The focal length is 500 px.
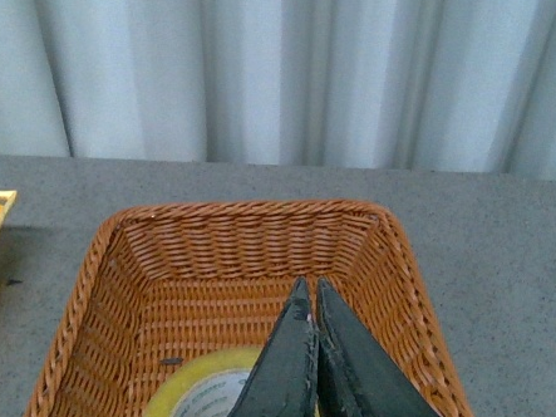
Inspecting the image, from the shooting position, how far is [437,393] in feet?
0.96

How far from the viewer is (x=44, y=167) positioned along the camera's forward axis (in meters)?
0.59

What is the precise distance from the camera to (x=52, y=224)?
50.3 cm

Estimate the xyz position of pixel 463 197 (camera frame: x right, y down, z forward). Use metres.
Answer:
(0.206, -0.013, 0.563)

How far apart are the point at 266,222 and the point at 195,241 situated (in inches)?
2.45

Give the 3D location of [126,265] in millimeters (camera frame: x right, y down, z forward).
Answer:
(-122, 45, 399)

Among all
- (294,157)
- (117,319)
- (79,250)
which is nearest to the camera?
(117,319)

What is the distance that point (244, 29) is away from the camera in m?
0.53

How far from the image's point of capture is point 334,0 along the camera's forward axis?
530mm

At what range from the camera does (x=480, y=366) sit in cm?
38.0

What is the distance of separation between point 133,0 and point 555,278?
0.48m

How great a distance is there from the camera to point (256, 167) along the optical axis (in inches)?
23.96

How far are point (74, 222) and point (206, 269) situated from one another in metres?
0.17

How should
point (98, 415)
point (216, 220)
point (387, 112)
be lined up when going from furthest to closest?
1. point (387, 112)
2. point (216, 220)
3. point (98, 415)

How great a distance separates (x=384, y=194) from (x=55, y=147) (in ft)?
1.31

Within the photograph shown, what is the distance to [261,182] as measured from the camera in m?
0.58

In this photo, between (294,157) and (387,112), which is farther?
(294,157)

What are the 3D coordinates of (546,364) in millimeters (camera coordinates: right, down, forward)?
(198, 115, 383)

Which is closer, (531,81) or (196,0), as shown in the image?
(196,0)

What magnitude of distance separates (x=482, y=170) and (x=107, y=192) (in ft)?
1.46

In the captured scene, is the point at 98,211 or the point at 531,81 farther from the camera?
the point at 531,81

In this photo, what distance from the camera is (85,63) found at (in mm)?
537

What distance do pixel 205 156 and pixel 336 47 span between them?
205 millimetres
